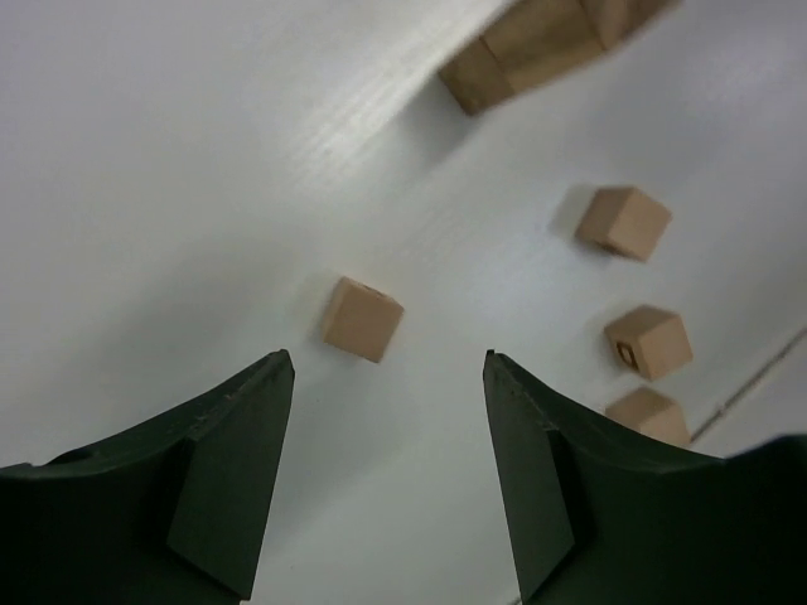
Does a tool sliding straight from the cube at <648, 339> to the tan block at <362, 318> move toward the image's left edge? yes
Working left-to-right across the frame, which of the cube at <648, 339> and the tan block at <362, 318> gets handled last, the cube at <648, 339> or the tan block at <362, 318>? the cube
